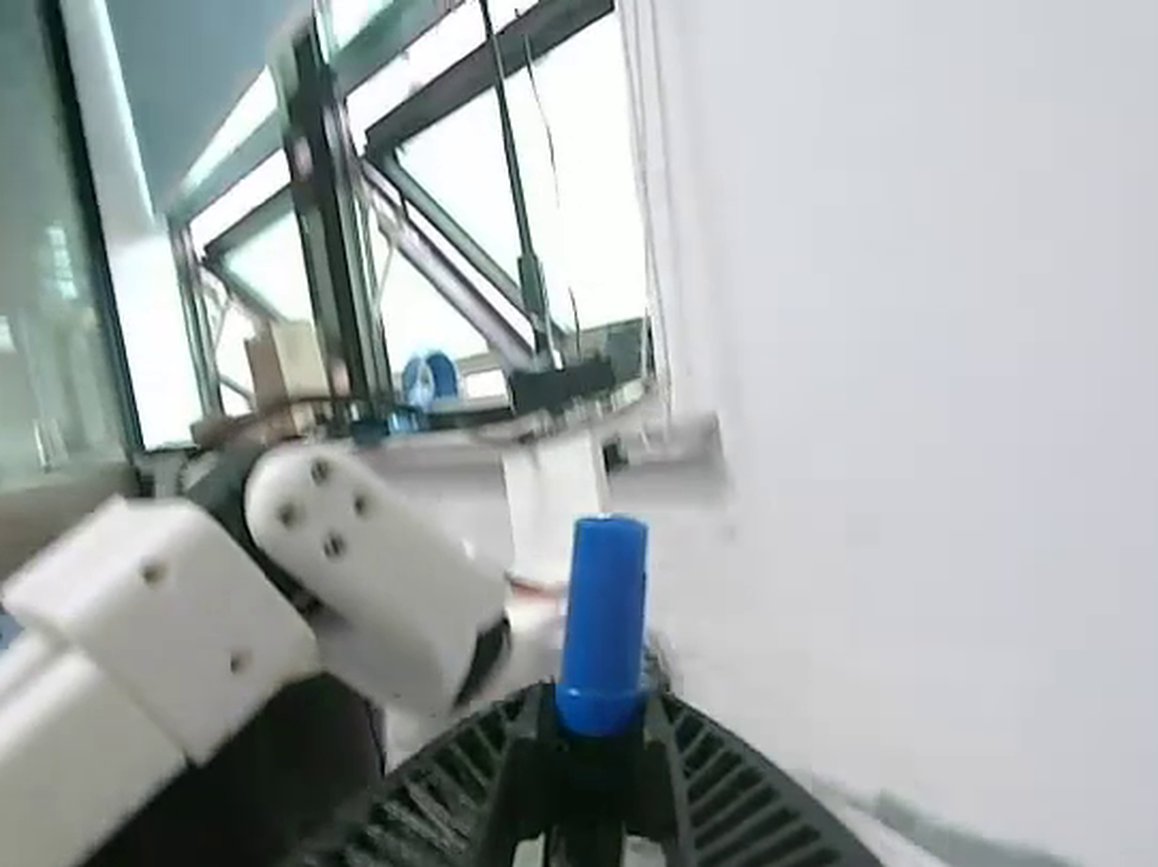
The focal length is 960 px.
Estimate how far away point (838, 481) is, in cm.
66.5
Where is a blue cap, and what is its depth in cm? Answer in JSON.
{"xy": [601, 620], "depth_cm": 12.4}
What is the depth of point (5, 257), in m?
2.775
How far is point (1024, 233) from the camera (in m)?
0.527
